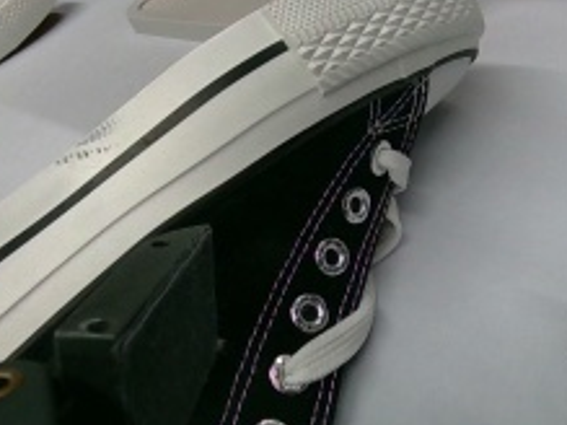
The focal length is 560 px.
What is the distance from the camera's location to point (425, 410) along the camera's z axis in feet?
0.44

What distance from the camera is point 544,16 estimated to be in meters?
0.23

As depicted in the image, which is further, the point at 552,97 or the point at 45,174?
the point at 552,97

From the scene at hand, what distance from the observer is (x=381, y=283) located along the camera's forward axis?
0.17 metres

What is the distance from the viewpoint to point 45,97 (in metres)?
0.37

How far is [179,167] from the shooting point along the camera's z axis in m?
0.13

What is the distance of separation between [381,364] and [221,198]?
6.1cm

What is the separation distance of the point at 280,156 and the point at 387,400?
0.218ft

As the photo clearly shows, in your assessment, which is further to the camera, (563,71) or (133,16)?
(133,16)

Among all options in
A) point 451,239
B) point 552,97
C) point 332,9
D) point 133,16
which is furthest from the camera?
point 133,16

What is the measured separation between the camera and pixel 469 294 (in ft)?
0.49

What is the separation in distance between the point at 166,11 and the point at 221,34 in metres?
0.25

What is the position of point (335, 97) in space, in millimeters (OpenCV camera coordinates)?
(13, -29, 141)

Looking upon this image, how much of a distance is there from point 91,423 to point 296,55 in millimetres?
97

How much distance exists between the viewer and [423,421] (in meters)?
0.13

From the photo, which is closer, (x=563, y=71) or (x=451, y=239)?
(x=451, y=239)

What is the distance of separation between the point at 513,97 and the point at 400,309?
99 millimetres

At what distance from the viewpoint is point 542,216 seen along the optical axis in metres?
0.16

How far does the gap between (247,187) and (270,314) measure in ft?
0.11

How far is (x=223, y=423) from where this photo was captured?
0.13 meters

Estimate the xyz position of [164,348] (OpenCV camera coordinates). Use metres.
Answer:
(-0.016, 0.018, 0.077)

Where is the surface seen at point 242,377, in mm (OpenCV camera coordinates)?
(-10, 40, 136)

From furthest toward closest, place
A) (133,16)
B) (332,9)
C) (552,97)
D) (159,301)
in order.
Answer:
(133,16) → (552,97) → (332,9) → (159,301)
